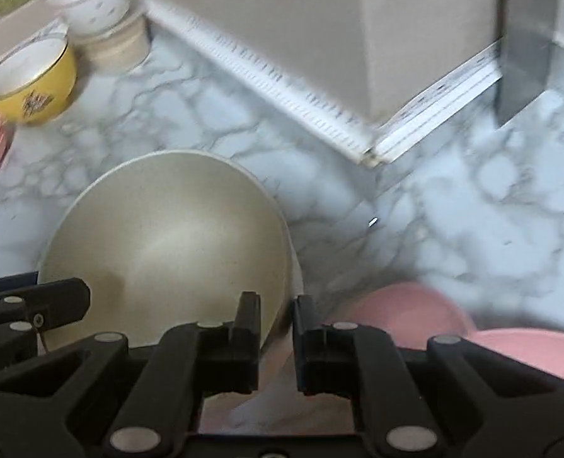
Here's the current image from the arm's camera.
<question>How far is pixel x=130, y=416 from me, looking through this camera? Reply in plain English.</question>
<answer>Pixel x=130, y=416 sits about 6.3 cm away.</answer>
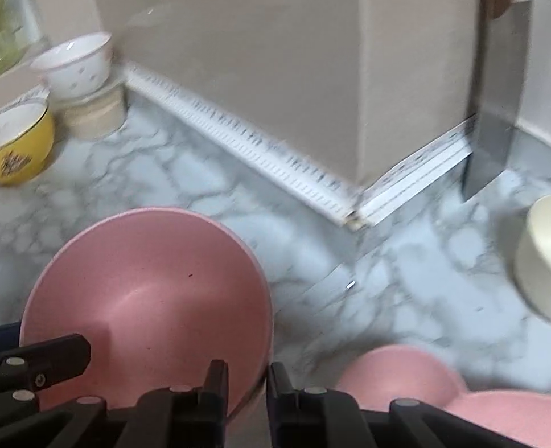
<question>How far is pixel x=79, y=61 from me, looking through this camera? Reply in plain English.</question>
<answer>Pixel x=79, y=61 sits about 44.1 cm away.</answer>
